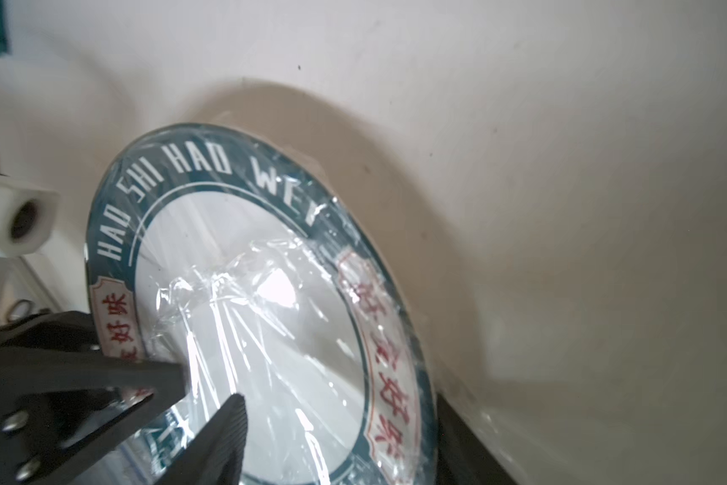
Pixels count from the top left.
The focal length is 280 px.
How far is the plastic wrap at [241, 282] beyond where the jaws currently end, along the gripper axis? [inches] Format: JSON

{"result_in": 1.5}

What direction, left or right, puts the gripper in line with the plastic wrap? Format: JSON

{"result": "left"}

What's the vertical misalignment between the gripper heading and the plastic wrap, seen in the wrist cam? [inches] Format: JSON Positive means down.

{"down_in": -0.9}

